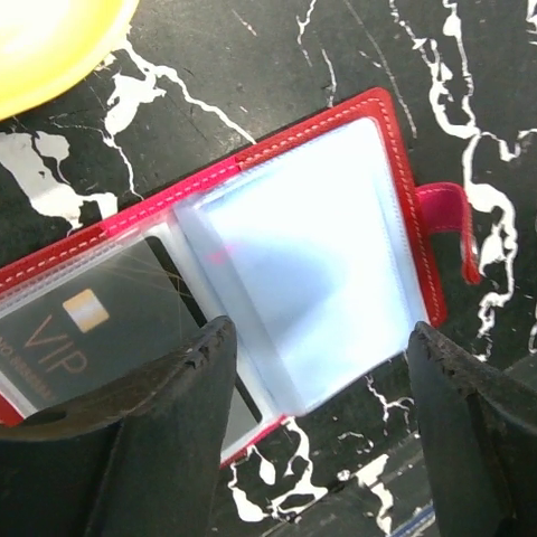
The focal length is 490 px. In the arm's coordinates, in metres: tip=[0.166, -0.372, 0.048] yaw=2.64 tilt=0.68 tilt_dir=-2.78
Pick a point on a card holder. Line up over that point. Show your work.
Card holder: at (279, 243)
Going straight down, the gripper lands at: (288, 300)
Offset right in the picture ~ -0.003 m
Offset up in the picture ~ 0.021 m
Picture right, in the arm's axes = (cos(yaw), sin(yaw)) = (cos(2.64), sin(2.64)) = (-0.877, 0.481)
Picture up, in the arm's axes = (-sin(yaw), cos(yaw)) = (-0.481, -0.877)
Move = offset right * picture right + offset up * picture up = -0.003 * (-0.877, 0.481) + 0.021 * (-0.481, -0.877) = (-0.007, -0.020) m
Goal = tip + move = (0.166, -0.372) + (-0.007, -0.020) = (0.159, -0.392) m
Length of the move = sqrt((-0.007)**2 + (-0.020)**2) = 0.021 m
Already lined up (within 0.02 m)? 0.021 >= 0.02, so no
